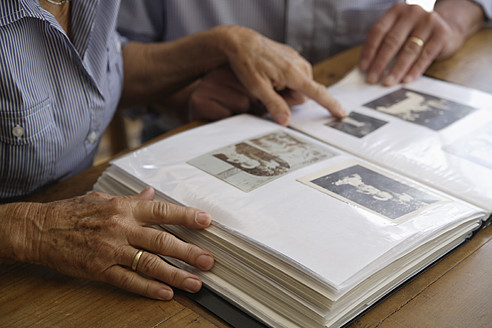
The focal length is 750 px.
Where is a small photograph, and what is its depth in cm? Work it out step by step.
Position in the image: (260, 159)
Edge pixels: (188, 163), (333, 152)
Size in pixels = √((333 - 188)² + (163 - 152)²) = 145 px
Physical size ≈ 12.0 cm
Depth = focal length · physical size / size in pixels = 750 · 12.0 / 145 = 62.1 cm
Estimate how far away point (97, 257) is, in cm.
54.0
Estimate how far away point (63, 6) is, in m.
0.668
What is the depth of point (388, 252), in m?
0.512
